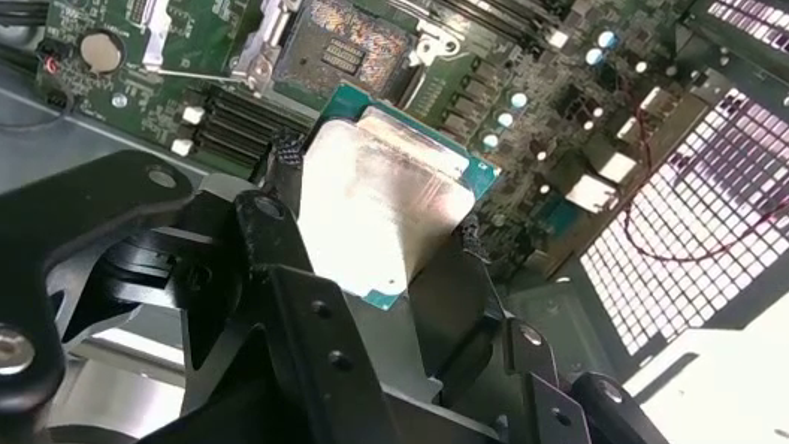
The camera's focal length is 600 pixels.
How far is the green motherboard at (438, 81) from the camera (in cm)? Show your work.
Real size: about 33.6 cm
Edge pixels: (39, 81), (689, 81)
Apparent size = 689 - 39 = 650 px
Depth = focal length * real size / apparent size = 600 * 33.6 / 650 = 31.0 cm
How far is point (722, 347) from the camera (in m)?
0.229
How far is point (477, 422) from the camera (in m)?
0.093
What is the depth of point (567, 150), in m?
0.330
